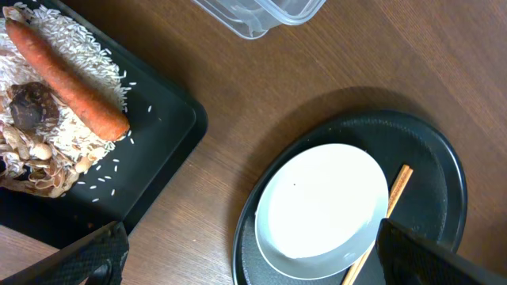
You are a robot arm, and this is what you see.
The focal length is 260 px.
compared to the white bowl at column 322, row 206, is the carrot closer to or farther from the camera?
Closer
To land on the carrot, should the white bowl at column 322, row 206 move up or down on screen?
Up
Hey, can you tell me if the white bowl at column 322, row 206 is narrower than 9.8 centimetres? Answer yes or no.
No
Moving the white bowl at column 322, row 206 toward the carrot: is that a move to the left or to the right in this view?
Left
